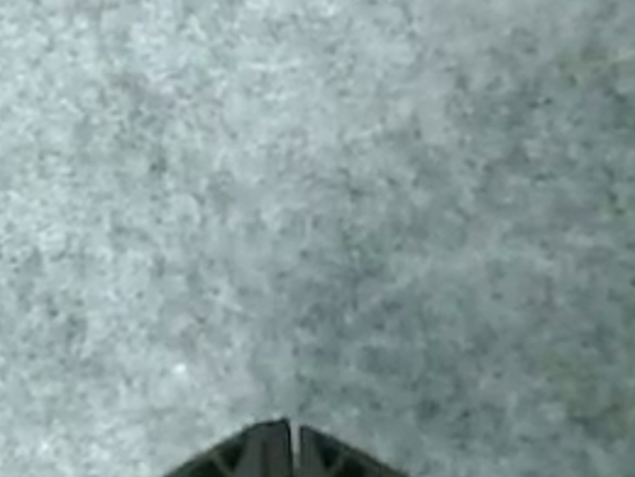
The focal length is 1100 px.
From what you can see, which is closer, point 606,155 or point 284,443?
point 284,443

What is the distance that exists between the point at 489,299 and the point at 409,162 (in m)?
0.022

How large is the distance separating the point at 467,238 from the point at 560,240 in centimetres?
1.3

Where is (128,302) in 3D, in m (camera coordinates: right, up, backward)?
(-0.027, -0.009, -0.156)

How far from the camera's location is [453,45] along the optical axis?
0.505 feet

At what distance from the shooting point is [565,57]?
152mm

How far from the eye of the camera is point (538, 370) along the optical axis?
5.85 inches

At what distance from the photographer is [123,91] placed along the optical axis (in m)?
0.159

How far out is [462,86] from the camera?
6.03 inches

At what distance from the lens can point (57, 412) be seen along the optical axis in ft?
0.510

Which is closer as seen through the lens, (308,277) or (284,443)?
(284,443)

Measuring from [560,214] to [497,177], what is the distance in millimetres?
10

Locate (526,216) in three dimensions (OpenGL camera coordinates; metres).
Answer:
(0.029, 0.003, -0.150)

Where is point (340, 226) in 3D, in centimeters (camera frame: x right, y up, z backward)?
(0.3, 0.2, -15.3)

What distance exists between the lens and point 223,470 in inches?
4.69

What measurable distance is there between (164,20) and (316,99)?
0.025m

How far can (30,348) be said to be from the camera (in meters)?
0.157

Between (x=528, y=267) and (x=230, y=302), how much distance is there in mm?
42

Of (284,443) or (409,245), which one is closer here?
(284,443)

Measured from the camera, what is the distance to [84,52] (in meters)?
0.160
